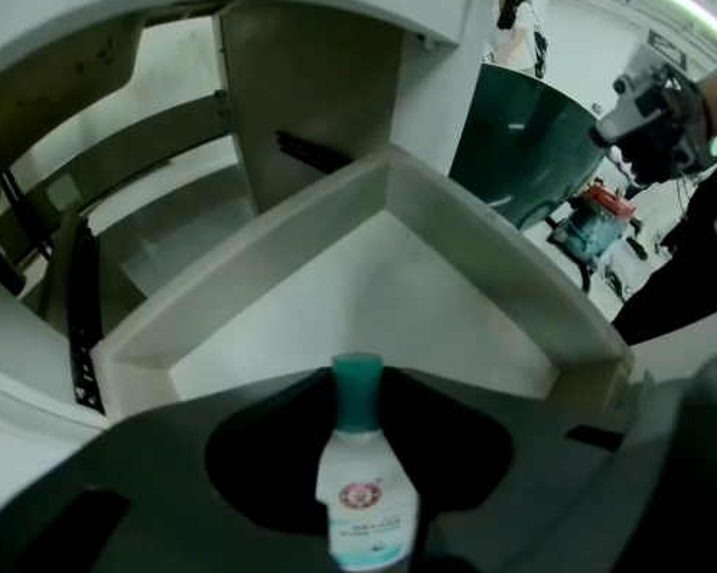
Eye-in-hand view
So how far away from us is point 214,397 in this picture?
6.4 cm
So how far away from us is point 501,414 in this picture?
5.4 cm
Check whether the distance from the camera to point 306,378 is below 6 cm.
no
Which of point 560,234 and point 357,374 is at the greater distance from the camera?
point 560,234
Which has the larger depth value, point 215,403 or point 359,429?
point 359,429
